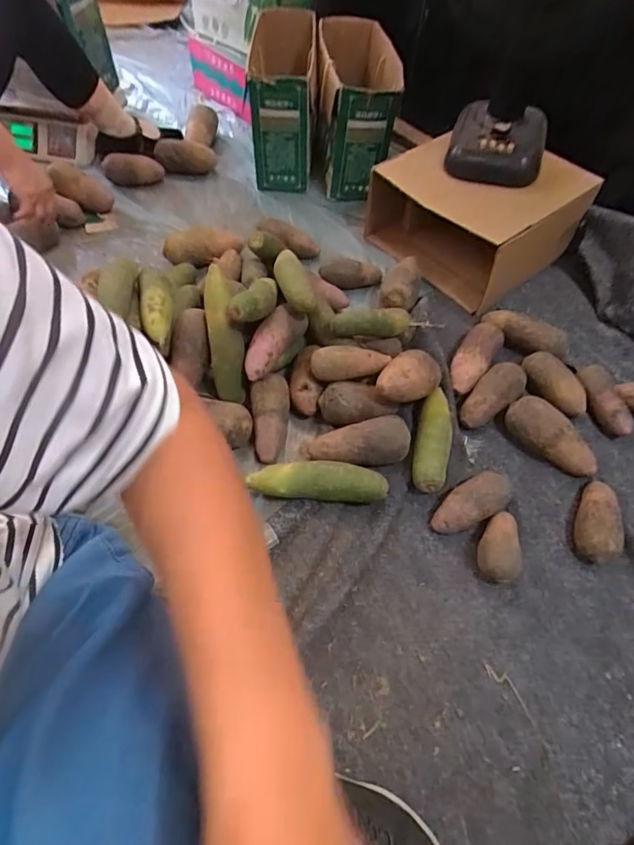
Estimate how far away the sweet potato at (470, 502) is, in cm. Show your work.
Edge pixels: (430, 528), (508, 480)
True span ≈ 14.1 cm
Apparent span = sqrt((508 - 430)^2 + (528 - 480)^2) = 92 px
Focal length ≈ 460 px
Distance from the camera = focal length * true span / apparent span = 460 * 14.1 / 92 = 70.5 cm
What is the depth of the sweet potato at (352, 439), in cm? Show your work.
Edge pixels: (306, 456), (410, 436)
True span ≈ 17.2 cm
Apparent span = sqrt((410 - 306)^2 + (456 - 436)^2) = 106 px
Distance from the camera = focal length * true span / apparent span = 460 * 17.2 / 106 = 74.6 cm
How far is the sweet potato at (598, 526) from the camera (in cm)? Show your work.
Edge pixels: (598, 480), (598, 563)
True span ≈ 12.8 cm
Apparent span = 563 - 480 = 83 px
Distance from the camera = focal length * true span / apparent span = 460 * 12.8 / 83 = 70.9 cm
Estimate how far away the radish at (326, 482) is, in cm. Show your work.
Edge pixels: (245, 479), (388, 486)
True span ≈ 22.0 cm
Apparent span = sqrt((388 - 245)^2 + (486 - 479)^2) = 143 px
Distance from the camera = focal length * true span / apparent span = 460 * 22.0 / 143 = 70.8 cm
